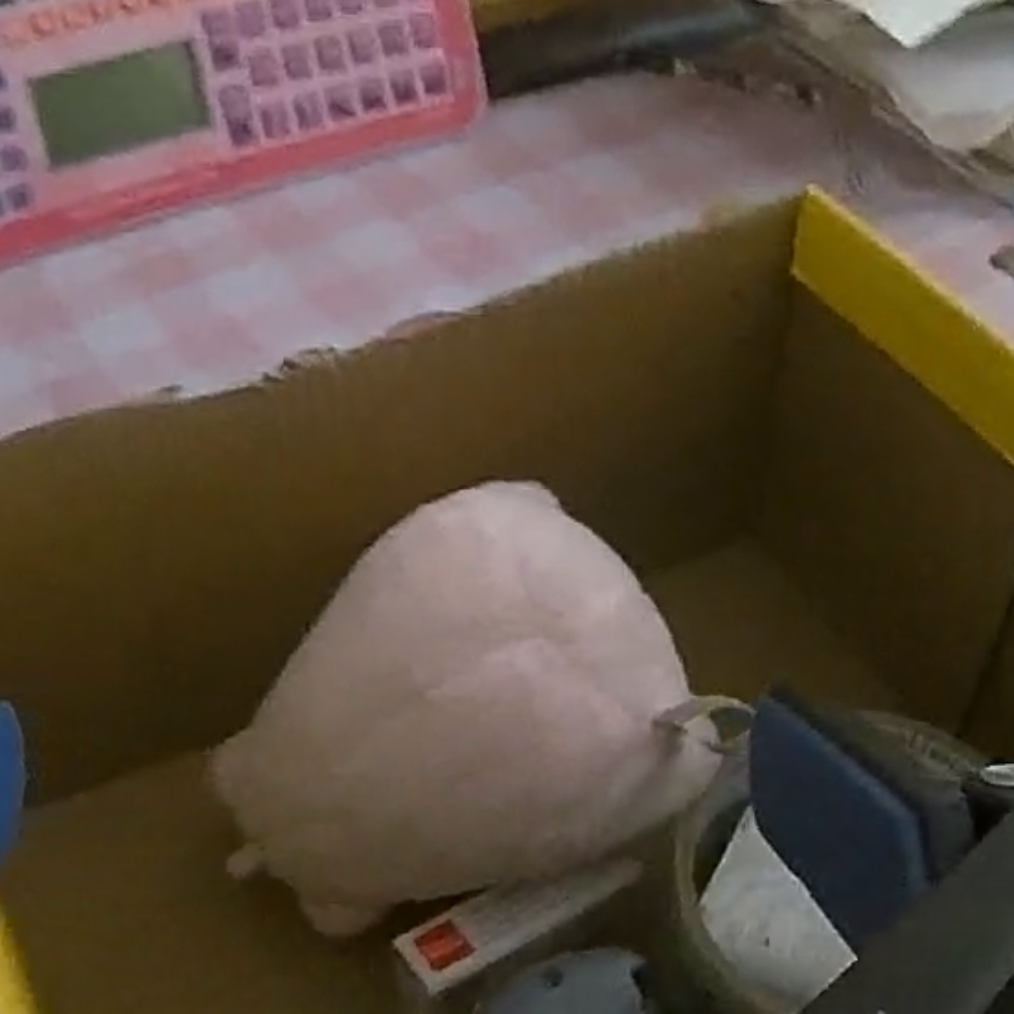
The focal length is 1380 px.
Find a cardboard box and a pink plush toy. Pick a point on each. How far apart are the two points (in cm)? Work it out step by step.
Cardboard box: pixel (941, 313), depth: about 29.2 cm
Pink plush toy: pixel (479, 668), depth: about 24.7 cm
Gap across the image: about 12.7 cm
Depth gap = 29.2 - 24.7 = 4.5 cm
Straight-line distance = sqrt(gap across the image^2 + depth gap^2) = sqrt(12.7^2 + 4.5^2) = 13.5 cm
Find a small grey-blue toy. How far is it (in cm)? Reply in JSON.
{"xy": [571, 1009], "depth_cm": 23.4}
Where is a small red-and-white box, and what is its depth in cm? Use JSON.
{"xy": [508, 932], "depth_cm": 26.4}
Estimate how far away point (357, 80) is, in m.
0.567
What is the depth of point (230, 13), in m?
0.541
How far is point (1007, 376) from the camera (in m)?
0.276
